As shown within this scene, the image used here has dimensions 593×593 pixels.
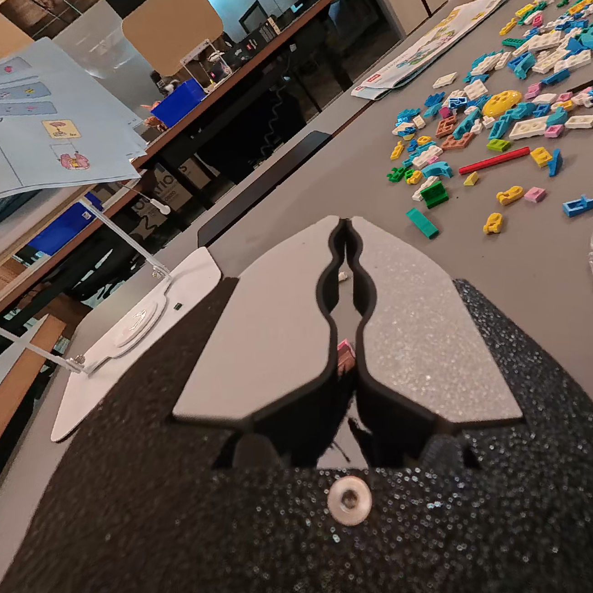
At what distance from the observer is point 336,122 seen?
20.81 inches

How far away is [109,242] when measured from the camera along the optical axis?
1.755 m

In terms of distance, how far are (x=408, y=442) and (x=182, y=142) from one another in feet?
5.775

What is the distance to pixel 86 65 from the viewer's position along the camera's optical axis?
322.2 cm

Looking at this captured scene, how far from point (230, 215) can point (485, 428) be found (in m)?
0.539

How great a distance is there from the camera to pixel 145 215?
6.077 feet

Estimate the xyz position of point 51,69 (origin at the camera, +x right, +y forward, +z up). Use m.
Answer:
(-0.256, 0.400, 0.247)

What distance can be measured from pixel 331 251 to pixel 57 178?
34.2cm

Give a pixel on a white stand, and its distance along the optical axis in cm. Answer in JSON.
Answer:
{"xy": [136, 325], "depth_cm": 45.7}

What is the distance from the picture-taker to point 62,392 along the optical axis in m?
0.510

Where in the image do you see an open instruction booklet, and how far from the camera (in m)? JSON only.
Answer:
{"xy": [18, 132], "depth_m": 0.360}

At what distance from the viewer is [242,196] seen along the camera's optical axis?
1.938ft

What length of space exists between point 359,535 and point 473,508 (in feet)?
0.051

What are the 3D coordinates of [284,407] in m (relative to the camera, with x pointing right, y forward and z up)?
(-0.001, 0.070, -0.019)

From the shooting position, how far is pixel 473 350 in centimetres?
7.4

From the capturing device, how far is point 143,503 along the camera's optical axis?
0.061 metres

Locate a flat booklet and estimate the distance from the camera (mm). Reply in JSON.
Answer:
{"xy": [429, 47], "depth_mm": 464}
